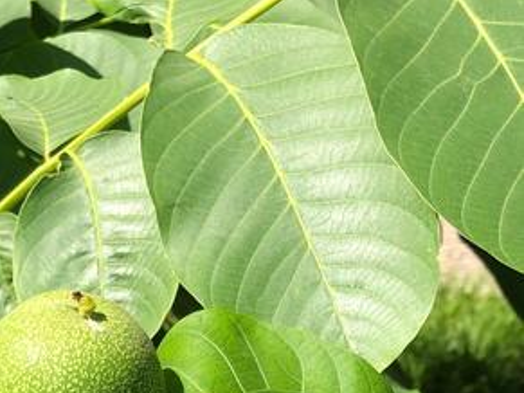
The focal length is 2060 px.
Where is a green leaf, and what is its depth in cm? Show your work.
Pixel: (283, 193)
Edge pixels: (175, 53), (398, 352)
Apparent size = √((398 - 175)² + (352 - 53)²) = 373 px
Real size ≈ 8.6 cm
Distance from the camera = focal length · real size / apparent size = 2060 · 8.6 / 373 = 47.5 cm
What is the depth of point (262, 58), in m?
0.495
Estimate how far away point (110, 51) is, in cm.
59.1
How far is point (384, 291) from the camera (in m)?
0.464
